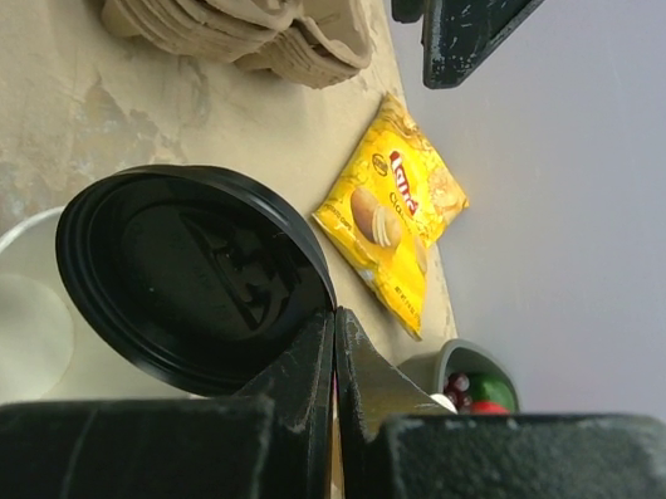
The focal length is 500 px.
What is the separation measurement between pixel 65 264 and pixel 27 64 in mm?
162

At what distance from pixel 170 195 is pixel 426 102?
1.787 ft

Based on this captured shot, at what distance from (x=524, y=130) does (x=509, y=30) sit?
45.9 centimetres

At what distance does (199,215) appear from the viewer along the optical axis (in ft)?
0.475

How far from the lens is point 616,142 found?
530 mm

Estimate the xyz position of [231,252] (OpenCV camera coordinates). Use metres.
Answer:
(-0.031, 0.001, 0.151)

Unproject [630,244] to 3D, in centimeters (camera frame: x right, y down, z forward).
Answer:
(32.8, -0.6, 53.7)

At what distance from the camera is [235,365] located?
17.3cm

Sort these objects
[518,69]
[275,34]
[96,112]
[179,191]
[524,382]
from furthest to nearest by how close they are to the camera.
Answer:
1. [524,382]
2. [518,69]
3. [275,34]
4. [96,112]
5. [179,191]

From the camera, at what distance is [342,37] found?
40.0 cm

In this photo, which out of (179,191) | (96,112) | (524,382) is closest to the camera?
(179,191)

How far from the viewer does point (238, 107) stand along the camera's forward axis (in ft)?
1.243

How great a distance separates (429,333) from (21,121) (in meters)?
0.461

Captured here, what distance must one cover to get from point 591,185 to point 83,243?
545mm

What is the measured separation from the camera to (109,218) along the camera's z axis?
15.0 centimetres

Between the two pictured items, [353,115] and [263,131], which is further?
[353,115]

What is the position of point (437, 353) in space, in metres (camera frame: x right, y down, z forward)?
(0.100, 0.099, 0.468)

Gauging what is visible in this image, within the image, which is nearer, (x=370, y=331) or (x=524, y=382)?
(x=370, y=331)

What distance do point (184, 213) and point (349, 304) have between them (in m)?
0.324

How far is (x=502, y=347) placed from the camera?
0.629 metres

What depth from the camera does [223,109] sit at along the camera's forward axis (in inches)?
14.39

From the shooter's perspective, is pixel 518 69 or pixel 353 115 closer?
pixel 353 115

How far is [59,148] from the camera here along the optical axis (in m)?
0.261
